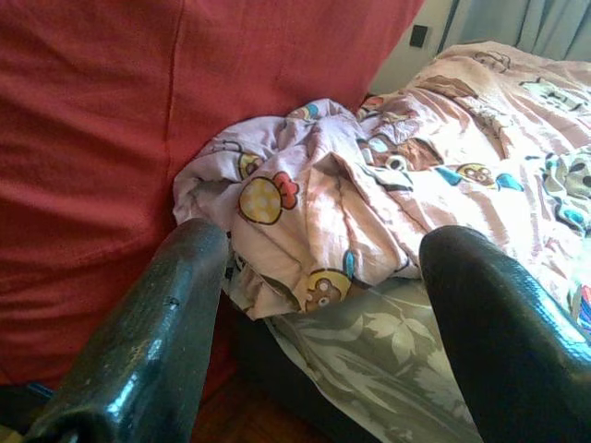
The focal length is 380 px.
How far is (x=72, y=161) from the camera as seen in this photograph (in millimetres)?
365

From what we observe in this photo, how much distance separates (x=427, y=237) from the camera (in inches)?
3.99

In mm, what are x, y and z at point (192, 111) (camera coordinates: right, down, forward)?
(-134, -146, 480)

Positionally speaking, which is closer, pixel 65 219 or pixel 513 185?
pixel 65 219

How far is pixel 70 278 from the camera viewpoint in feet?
1.49

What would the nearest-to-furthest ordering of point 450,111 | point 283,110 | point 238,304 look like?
point 238,304 → point 283,110 → point 450,111

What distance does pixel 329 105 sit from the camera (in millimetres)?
786

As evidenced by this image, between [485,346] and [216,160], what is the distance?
1.662ft

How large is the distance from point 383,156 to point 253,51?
313 mm

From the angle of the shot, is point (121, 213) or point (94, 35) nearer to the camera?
point (94, 35)

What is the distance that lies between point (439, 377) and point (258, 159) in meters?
0.38

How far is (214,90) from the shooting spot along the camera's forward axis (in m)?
0.49

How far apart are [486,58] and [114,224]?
4.042ft

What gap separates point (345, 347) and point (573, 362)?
485 millimetres

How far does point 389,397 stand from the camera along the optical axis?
52.1cm

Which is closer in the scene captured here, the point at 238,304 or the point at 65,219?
the point at 65,219

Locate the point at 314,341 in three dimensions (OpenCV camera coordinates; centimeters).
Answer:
(2.5, 16.7, 53.8)

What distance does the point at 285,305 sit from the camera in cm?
48.0

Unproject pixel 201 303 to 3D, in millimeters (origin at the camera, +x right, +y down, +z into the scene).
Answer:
(-20, 16, 78)

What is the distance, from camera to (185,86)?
43.4 centimetres

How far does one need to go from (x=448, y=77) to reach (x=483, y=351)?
1167mm

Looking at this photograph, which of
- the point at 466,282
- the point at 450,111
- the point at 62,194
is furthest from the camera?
the point at 450,111

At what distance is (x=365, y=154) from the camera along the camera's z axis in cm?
67.0
